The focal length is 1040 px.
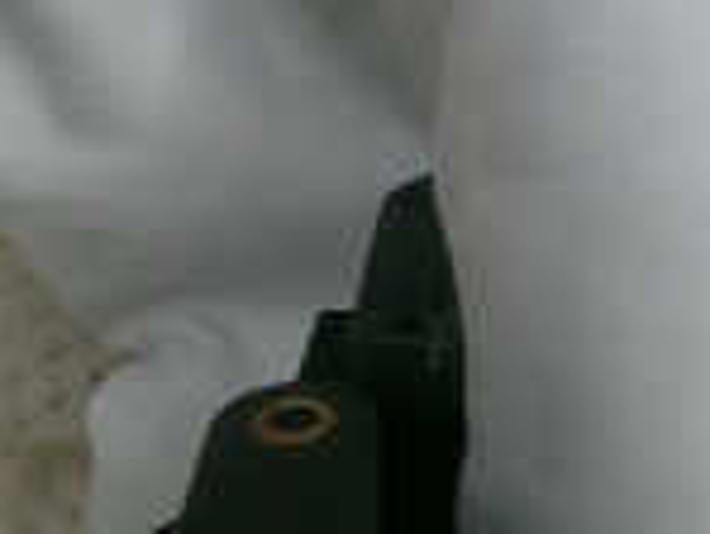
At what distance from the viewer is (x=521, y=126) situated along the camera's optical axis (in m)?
0.070

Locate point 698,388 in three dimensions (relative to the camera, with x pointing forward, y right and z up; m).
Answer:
(0.063, 0.022, -0.008)

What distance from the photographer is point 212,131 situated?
0.369ft

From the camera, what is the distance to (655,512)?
0.064m

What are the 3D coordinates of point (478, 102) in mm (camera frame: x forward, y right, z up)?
(73, 9, 12)

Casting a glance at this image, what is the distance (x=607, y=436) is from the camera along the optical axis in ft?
0.219

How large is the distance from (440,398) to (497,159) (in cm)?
1.8

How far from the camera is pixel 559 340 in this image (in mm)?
69

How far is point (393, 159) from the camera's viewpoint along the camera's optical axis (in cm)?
11.1

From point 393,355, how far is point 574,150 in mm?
20

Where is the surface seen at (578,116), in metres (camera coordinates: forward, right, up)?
(0.067, 0.015, 0.010)

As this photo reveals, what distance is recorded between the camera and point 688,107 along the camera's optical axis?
0.064 meters

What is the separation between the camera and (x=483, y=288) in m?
0.075

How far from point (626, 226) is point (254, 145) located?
0.056 metres

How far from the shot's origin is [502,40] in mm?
71
